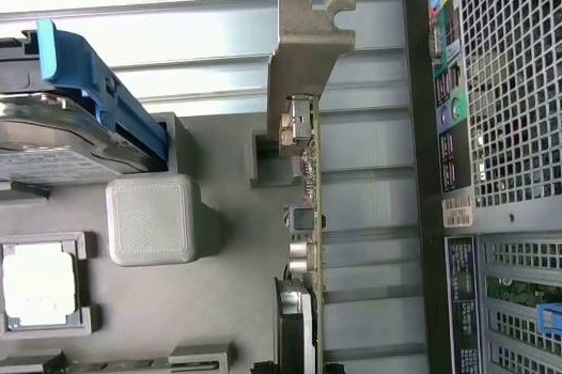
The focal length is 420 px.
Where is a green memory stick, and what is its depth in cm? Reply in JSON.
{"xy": [109, 364], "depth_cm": 26.6}
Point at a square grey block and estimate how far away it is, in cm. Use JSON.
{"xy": [152, 219], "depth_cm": 13.4}
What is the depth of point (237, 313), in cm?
27.8
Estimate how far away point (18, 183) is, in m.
0.239
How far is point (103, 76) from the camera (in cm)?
14.0
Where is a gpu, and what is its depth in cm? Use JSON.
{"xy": [300, 255], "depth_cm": 15.9}
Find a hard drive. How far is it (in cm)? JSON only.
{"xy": [38, 138], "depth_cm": 15.2}
